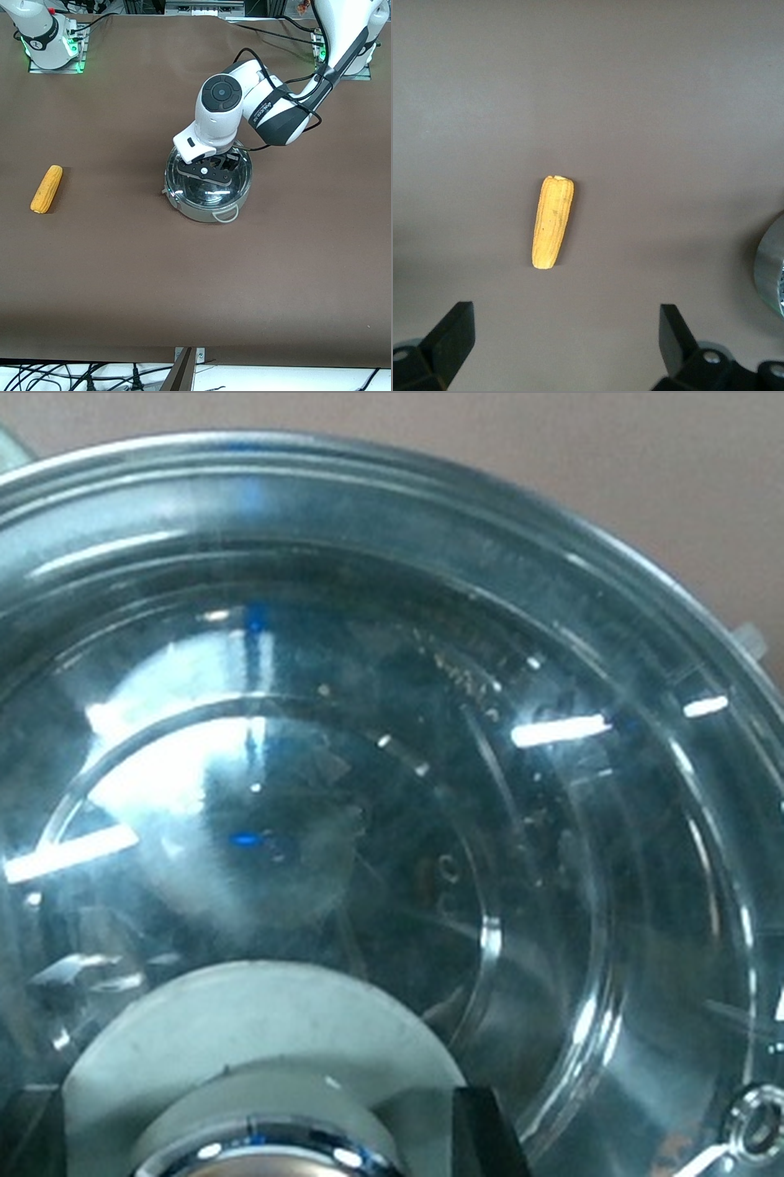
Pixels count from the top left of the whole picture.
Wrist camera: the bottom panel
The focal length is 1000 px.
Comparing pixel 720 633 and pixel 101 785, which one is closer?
pixel 720 633

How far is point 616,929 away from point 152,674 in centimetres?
10.7

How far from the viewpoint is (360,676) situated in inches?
7.99

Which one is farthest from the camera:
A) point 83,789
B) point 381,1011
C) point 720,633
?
point 83,789

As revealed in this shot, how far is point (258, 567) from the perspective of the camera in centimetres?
18.0

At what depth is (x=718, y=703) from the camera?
181 millimetres

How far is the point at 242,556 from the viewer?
17.8cm

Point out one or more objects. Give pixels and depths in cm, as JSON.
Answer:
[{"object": "lid", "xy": [337, 771], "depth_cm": 21.0}]

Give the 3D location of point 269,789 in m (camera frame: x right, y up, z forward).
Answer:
(-0.026, -0.001, 0.208)

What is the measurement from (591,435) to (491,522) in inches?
6.21

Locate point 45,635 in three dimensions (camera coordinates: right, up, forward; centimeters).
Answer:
(-6.5, 2.8, 18.1)

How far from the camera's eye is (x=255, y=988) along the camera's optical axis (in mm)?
151

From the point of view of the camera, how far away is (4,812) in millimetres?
200

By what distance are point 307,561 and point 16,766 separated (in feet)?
0.240

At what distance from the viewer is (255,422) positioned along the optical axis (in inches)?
11.65

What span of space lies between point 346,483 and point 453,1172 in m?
0.112

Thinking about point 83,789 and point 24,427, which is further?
point 24,427

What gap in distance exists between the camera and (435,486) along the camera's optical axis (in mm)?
169
